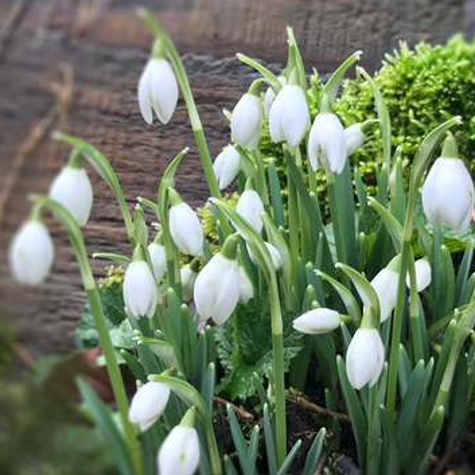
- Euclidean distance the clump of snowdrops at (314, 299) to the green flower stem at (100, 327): 6.5 cm.
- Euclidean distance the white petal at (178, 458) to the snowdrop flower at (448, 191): 10.1 cm.
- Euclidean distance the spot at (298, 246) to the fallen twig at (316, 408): 5.1 cm.
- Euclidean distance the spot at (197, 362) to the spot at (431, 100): 12.0 cm.
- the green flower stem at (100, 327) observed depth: 28.9 cm.
